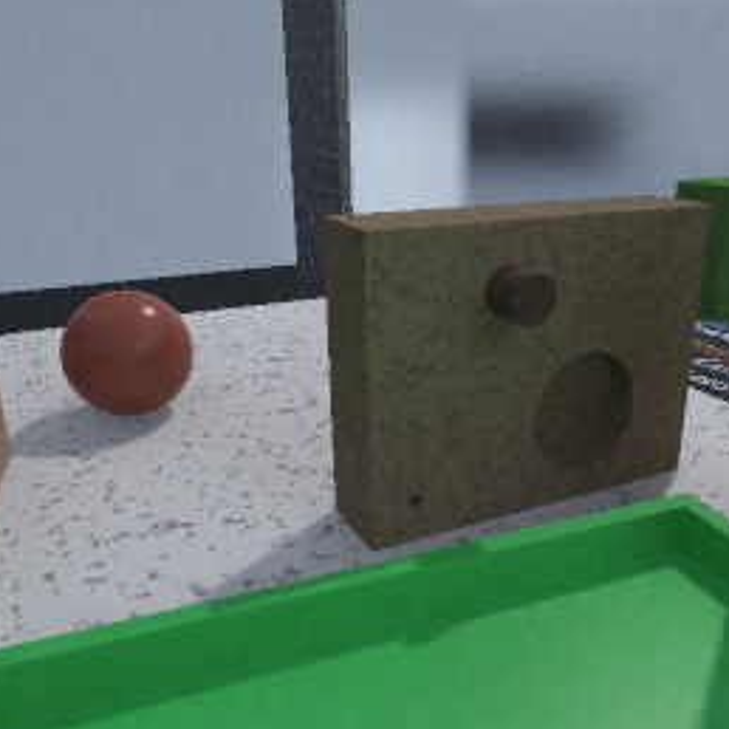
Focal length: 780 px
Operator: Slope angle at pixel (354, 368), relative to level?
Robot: 90 degrees
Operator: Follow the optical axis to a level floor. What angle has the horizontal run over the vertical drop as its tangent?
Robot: 72 degrees
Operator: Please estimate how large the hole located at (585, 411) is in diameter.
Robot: 4.4 cm
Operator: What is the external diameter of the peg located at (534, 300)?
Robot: 1.6 cm
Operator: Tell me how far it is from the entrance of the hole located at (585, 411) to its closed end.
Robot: 1.2 cm
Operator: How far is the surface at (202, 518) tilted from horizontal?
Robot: 0 degrees
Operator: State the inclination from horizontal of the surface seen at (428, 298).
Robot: 90 degrees
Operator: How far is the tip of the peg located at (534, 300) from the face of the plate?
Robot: 1.5 cm
